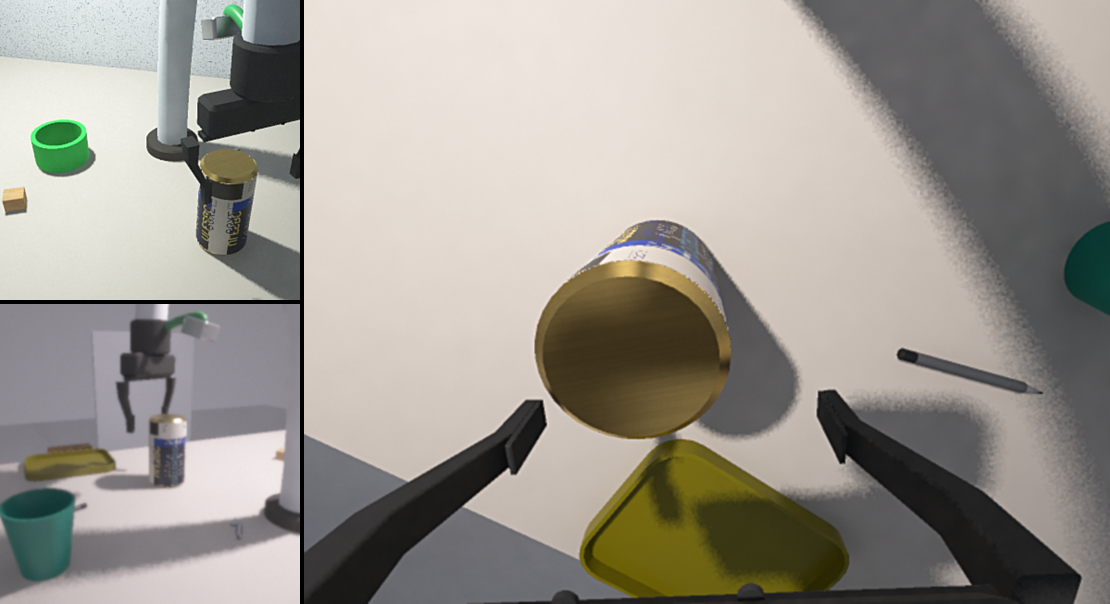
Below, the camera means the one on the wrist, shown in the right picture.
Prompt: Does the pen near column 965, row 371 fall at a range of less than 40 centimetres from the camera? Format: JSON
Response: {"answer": true}

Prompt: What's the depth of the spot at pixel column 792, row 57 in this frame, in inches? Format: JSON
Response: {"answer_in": 8.6}

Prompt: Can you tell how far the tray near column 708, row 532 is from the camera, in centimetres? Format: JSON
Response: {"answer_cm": 31.0}

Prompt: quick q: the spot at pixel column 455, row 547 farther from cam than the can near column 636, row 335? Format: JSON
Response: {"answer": true}

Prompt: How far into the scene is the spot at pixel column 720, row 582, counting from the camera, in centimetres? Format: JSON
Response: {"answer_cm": 32.6}

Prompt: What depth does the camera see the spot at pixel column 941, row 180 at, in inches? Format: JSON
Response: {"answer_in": 9.4}

